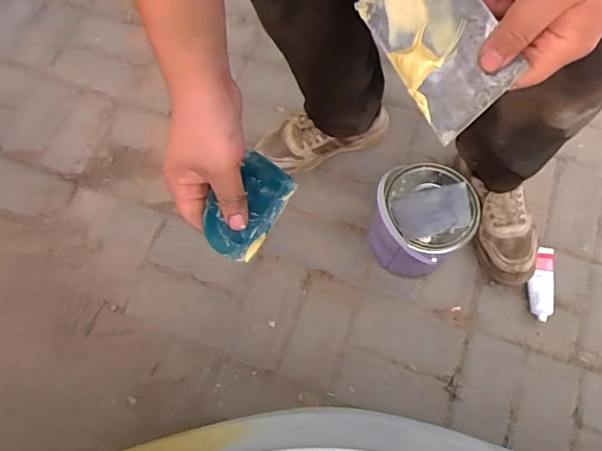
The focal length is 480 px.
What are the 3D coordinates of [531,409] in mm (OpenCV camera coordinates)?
(391, 313, 807)

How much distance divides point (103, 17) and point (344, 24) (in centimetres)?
68.7

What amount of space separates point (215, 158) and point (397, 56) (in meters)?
0.162

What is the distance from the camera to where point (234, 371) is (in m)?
0.830

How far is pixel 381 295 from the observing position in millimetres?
874

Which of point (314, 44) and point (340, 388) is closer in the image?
point (314, 44)

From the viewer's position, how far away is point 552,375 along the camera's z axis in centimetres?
82.8

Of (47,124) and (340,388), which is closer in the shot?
(340,388)

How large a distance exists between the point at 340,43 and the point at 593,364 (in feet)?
2.295

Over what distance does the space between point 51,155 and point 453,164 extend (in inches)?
32.07

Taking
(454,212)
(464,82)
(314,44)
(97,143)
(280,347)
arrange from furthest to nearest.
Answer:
(97,143) > (280,347) > (454,212) > (314,44) > (464,82)

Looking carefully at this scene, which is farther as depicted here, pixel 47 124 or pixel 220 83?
pixel 47 124

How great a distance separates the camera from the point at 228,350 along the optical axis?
84.4 cm

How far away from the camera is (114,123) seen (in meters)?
0.992

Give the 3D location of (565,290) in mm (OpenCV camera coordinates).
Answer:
(490, 120, 882)

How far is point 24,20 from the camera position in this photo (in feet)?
3.540

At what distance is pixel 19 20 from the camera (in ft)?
3.529

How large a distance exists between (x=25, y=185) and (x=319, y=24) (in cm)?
67.7

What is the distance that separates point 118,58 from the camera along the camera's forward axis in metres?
1.041

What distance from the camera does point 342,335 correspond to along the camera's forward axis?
2.817ft

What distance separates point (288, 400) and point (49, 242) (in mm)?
542

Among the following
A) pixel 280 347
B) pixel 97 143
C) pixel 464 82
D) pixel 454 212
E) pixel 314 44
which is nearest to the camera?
pixel 464 82

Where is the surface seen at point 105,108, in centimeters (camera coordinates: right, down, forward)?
(-40.7, -24.5, 99.1)
